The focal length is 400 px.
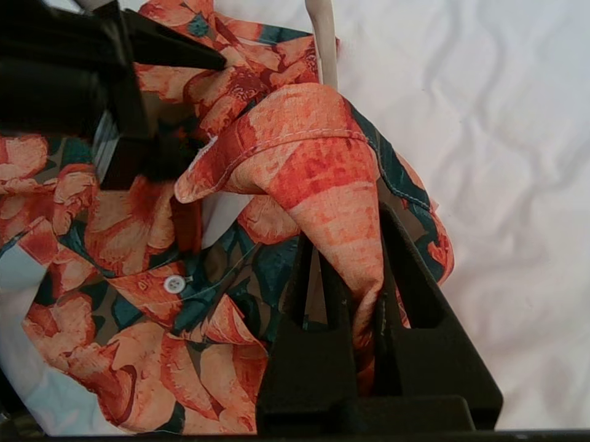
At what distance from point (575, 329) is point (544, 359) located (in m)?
0.03

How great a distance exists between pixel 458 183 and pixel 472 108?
2.42 inches

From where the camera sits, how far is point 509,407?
237 millimetres

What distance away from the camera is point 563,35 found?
289mm

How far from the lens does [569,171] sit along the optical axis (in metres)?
0.26

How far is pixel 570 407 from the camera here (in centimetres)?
22.8

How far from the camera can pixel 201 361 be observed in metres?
0.28

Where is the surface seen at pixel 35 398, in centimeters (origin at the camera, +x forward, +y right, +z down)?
(34.9, -22.2, 15.3)

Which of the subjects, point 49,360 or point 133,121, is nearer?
point 133,121

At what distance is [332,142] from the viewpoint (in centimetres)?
9.3

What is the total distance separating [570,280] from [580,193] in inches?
2.36

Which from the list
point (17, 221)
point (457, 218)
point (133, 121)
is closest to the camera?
point (133, 121)

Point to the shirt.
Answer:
(317,159)

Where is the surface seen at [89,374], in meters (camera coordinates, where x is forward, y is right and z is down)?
(0.309, -0.156, 0.117)

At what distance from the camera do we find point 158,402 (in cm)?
28.9

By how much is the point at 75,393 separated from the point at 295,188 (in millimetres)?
333

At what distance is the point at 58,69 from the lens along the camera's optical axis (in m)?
0.18

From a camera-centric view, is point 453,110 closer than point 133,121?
No
